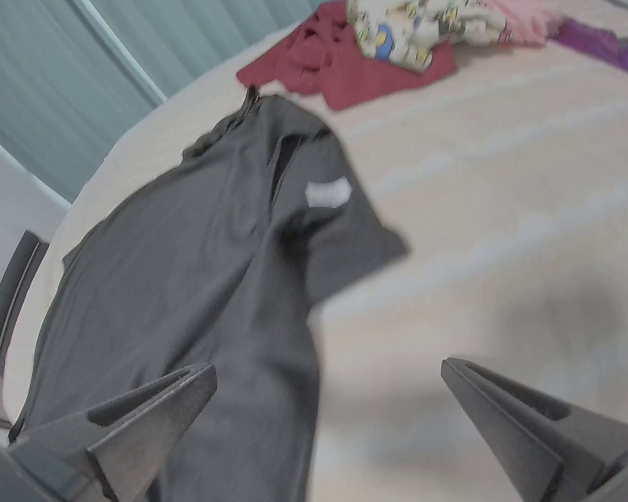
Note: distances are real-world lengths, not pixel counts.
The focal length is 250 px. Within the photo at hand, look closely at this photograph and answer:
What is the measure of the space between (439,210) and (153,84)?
1850mm

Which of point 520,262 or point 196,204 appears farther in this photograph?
point 196,204

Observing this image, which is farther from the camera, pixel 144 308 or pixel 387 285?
pixel 144 308

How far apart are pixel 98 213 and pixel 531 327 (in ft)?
2.50

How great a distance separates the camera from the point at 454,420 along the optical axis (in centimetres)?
8.6

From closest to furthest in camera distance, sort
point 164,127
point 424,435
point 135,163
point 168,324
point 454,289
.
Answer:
point 424,435, point 454,289, point 168,324, point 135,163, point 164,127

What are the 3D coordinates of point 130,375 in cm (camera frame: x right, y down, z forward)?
(-15.2, 10.3, 16.5)

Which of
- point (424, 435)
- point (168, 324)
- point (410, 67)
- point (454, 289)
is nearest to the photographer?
point (424, 435)

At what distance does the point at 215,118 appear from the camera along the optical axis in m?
0.42

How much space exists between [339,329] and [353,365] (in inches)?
0.82

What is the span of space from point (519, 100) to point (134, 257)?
1.427 feet

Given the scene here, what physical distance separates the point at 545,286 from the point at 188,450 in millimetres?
219

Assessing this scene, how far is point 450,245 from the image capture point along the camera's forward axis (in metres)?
0.13

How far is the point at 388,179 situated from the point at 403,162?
0.02m

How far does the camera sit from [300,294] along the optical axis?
149 mm

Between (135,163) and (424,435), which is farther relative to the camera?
(135,163)

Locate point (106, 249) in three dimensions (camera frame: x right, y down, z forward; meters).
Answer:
(-0.320, 0.000, 0.317)

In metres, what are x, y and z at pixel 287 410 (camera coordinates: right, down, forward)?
(-0.014, 0.081, 0.113)

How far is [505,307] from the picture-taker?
0.322 ft

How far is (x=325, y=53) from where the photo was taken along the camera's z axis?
0.23 meters

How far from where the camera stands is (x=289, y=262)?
0.520ft

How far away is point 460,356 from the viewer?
98 mm

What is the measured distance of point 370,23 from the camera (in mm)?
203
